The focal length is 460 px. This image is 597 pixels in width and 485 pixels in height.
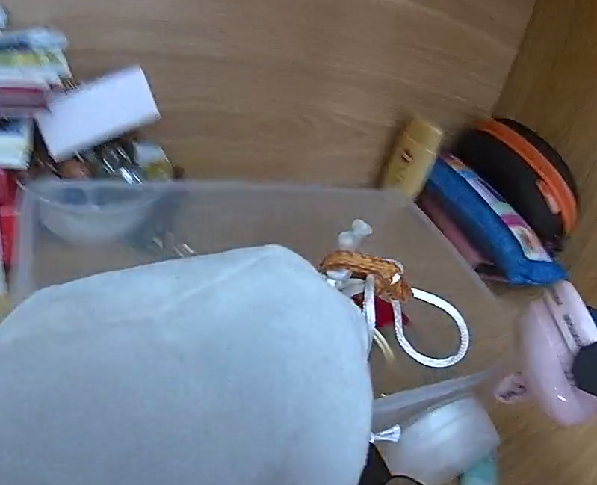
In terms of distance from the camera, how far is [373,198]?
0.328 m

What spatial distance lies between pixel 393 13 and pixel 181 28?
0.655ft

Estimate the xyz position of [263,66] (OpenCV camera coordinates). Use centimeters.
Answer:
(-2.4, -14.7, 36.3)

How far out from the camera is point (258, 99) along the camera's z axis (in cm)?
38.2

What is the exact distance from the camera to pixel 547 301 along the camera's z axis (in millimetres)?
169

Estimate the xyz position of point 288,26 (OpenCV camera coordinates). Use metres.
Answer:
(-0.002, -0.178, 0.351)

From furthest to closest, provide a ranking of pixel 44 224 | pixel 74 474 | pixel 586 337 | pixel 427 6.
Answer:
pixel 427 6, pixel 44 224, pixel 586 337, pixel 74 474

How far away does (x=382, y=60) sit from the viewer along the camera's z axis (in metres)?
0.417

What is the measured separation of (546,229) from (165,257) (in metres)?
0.368

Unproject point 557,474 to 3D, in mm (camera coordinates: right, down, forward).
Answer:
(202, 160, 269)

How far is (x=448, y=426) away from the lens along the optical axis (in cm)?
19.6

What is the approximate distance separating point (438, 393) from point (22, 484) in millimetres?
175

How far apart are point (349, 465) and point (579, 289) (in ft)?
1.588

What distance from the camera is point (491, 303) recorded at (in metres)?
0.260

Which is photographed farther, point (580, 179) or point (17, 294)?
point (580, 179)

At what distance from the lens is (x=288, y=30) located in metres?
0.354

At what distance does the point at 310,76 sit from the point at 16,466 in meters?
0.388

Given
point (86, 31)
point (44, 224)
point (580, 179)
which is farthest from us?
point (580, 179)

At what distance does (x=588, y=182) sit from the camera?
43.0 cm

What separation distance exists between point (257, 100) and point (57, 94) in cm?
17.9

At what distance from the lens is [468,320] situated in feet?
0.904
